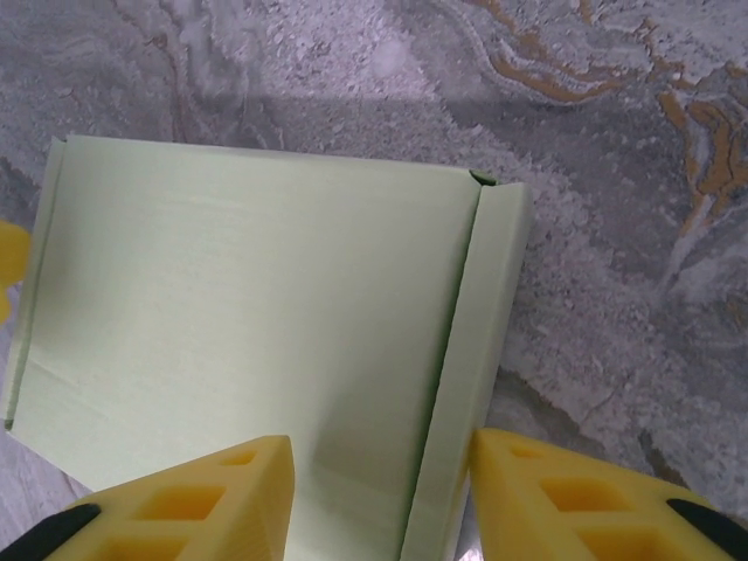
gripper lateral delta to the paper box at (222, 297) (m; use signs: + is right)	-0.04
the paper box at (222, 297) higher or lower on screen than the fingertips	higher
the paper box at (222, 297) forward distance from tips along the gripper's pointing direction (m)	0.03
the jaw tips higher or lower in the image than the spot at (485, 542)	higher
